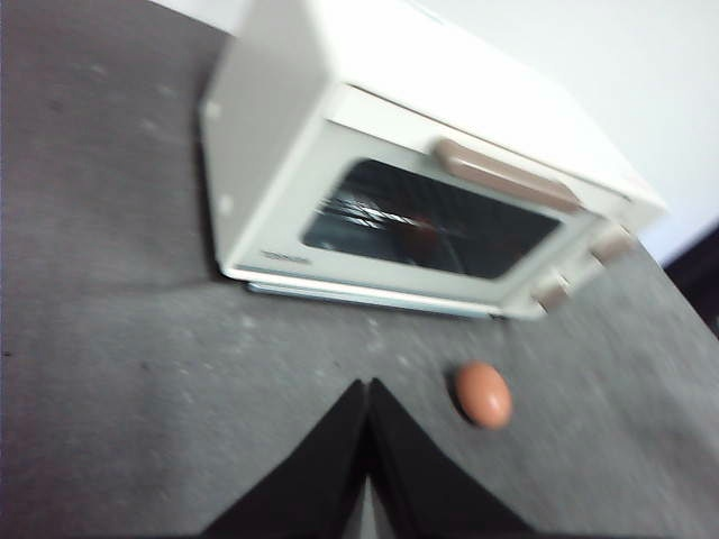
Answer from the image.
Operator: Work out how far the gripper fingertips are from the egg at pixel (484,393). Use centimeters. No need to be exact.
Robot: 35 centimeters
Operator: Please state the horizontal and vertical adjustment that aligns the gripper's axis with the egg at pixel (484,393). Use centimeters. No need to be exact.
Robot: 10 centimeters to the right, 19 centimeters down
